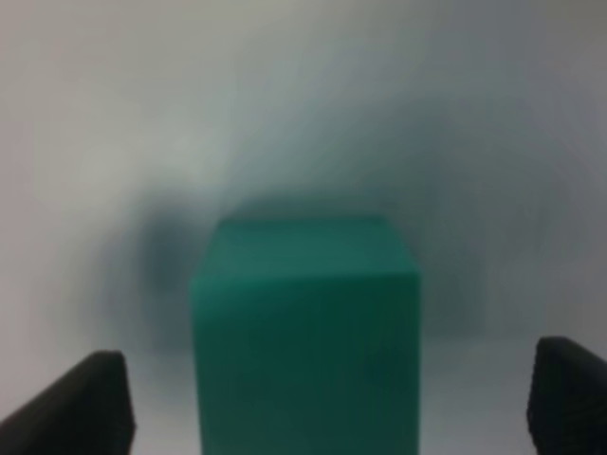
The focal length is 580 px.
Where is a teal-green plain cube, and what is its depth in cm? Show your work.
Pixel: (306, 303)
Edge pixels: (193, 336), (418, 336)
Size in the image = 418 - 193 = 225 px
Real size ≈ 4.0 cm
Distance = focal length · real size / size in the image = 580 · 4.0 / 225 = 10.3 cm
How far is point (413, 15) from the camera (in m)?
0.124
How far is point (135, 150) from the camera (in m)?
0.127
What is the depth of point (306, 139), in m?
0.128
